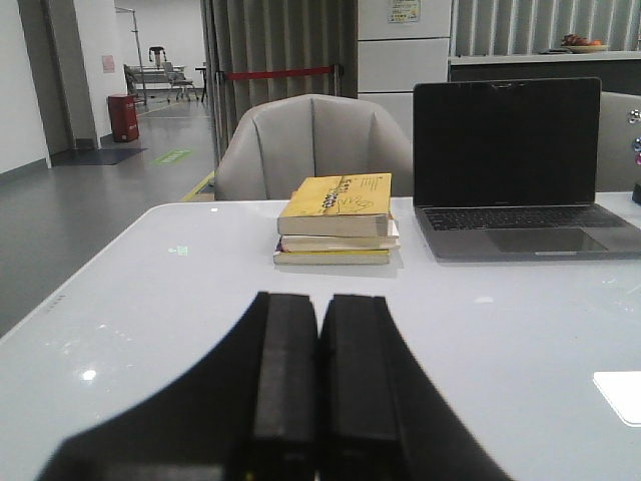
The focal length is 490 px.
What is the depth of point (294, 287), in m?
0.59
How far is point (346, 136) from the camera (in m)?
1.17
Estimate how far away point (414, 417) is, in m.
0.07
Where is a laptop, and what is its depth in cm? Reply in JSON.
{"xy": [506, 147], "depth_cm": 80.7}
